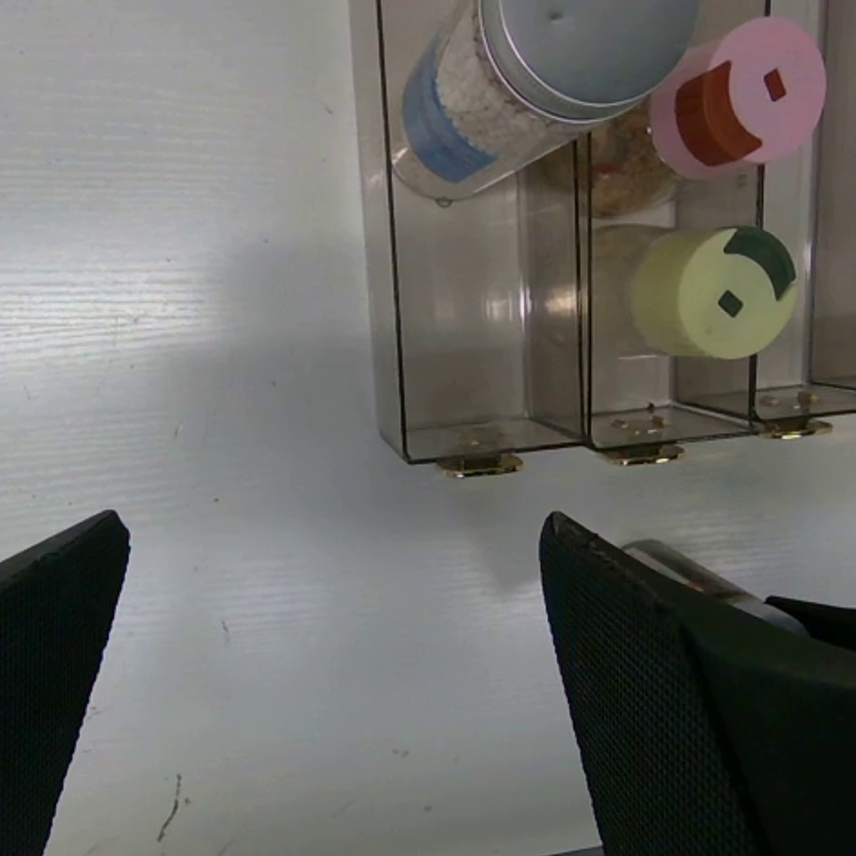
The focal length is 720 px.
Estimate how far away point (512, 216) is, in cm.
34.4
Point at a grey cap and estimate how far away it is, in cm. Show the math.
Position in the image: (581, 58)
Opposite edges: (494, 60), (679, 60)
Span in the image = 679 - 494 = 185 px
Real span ≈ 5.0 cm
Depth = focal length * real span / span in the image = 720 * 5.0 / 185 = 19.5 cm
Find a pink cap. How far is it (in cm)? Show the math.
Position in the image: (739, 107)
Opposite edges: (718, 40), (760, 163)
Span in the image = sqrt((760 - 718)^2 + (163 - 40)^2) = 130 px
Real span ≈ 4.3 cm
Depth = focal length * real span / span in the image = 720 * 4.3 / 130 = 23.8 cm
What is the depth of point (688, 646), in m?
0.080
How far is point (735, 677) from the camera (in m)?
0.070
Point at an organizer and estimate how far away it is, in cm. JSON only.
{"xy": [505, 354], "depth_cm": 35.6}
